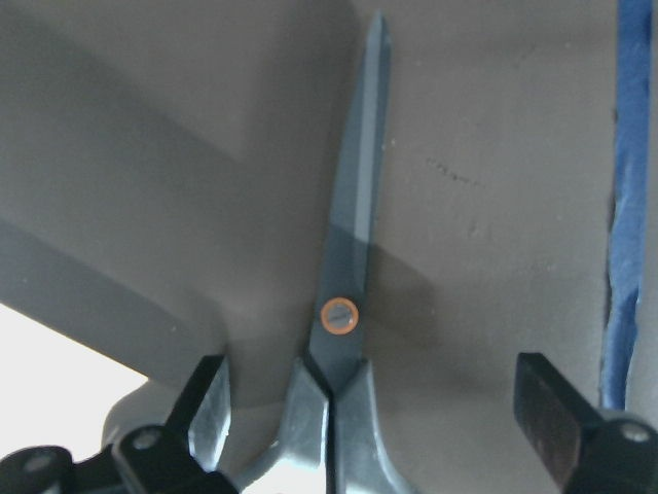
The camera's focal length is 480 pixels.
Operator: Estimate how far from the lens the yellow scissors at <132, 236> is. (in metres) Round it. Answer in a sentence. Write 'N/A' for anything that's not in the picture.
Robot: N/A
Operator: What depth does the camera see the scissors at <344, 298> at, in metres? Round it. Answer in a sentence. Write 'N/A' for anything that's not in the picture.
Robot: It's roughly 0.14 m from the lens.
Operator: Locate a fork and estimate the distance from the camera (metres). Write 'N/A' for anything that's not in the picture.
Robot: N/A
